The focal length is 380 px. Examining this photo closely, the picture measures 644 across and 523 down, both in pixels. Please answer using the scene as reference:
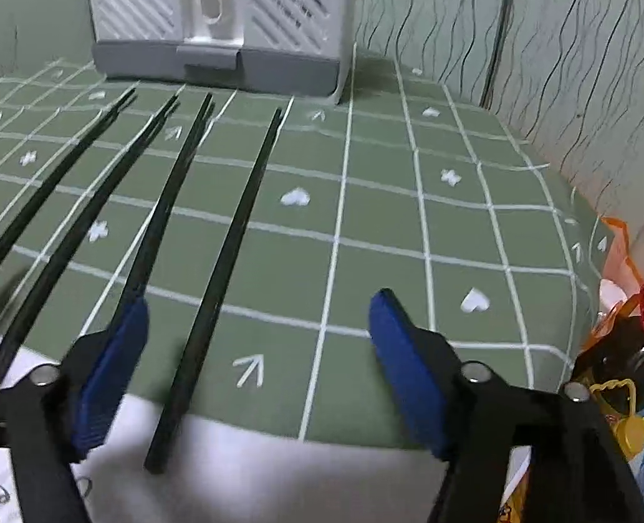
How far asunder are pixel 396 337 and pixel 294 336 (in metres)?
0.06

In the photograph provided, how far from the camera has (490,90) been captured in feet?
1.77

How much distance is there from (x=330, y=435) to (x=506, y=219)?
0.544 feet

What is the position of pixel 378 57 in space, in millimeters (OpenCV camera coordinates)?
(72, -230, 394)

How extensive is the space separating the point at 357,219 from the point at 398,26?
1.610 ft

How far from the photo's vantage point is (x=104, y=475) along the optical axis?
104 millimetres

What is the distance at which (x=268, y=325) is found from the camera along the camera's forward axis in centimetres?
15.8

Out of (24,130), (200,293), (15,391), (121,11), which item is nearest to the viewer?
(15,391)

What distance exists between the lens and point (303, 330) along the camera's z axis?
15.8 cm

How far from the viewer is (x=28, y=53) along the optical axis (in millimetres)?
561

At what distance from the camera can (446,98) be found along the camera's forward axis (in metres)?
0.34

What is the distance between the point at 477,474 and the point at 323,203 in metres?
0.17

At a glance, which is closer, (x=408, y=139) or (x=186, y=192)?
(x=186, y=192)

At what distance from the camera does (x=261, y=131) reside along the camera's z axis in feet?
0.83

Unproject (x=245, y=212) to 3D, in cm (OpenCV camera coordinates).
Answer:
(-4.0, -2.5, 19.6)

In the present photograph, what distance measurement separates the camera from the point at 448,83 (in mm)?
569

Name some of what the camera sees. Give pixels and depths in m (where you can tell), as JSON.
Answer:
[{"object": "dark sauce bottle", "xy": [629, 348]}, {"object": "desk", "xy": [323, 504], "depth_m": 0.111}]

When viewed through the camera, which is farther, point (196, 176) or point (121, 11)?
point (121, 11)
